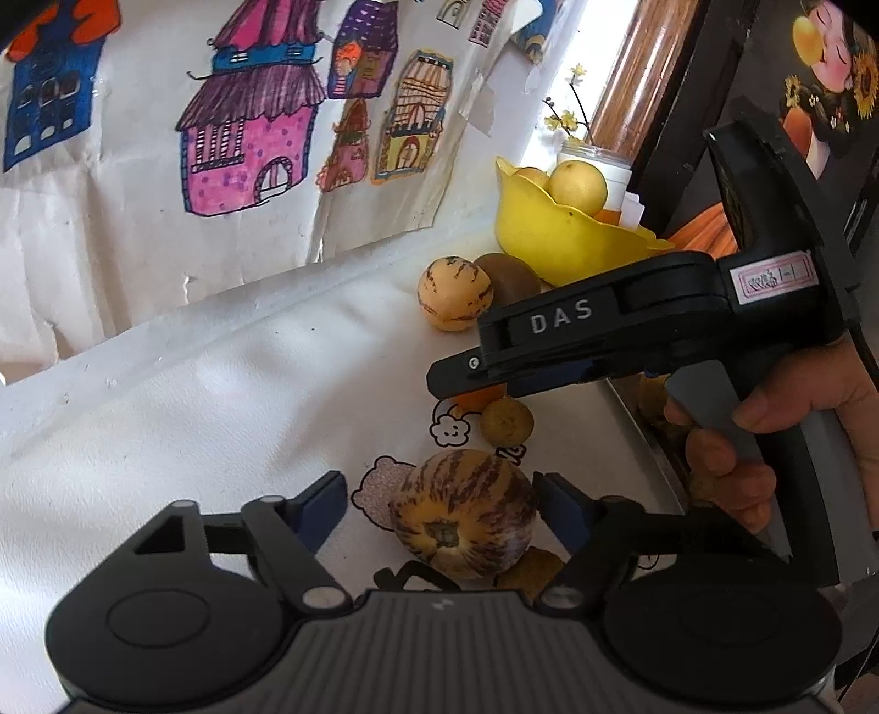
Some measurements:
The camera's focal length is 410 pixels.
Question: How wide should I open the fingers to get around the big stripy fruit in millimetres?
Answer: 49 mm

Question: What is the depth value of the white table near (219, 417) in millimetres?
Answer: 167 mm

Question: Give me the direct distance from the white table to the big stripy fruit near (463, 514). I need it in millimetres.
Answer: 119 mm

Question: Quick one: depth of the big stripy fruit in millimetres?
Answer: 129 mm

